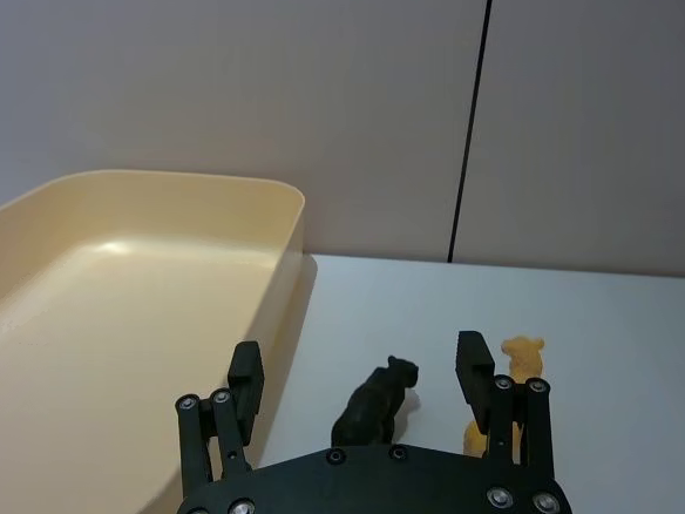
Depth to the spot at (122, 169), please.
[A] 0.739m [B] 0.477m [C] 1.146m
B
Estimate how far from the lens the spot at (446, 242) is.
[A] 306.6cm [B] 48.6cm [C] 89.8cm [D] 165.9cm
B
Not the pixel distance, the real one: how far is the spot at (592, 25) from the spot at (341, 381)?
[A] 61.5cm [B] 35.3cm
B
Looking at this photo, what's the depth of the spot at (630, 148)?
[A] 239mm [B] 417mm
B
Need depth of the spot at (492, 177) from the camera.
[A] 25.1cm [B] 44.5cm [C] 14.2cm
B
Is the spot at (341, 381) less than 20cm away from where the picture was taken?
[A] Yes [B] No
B
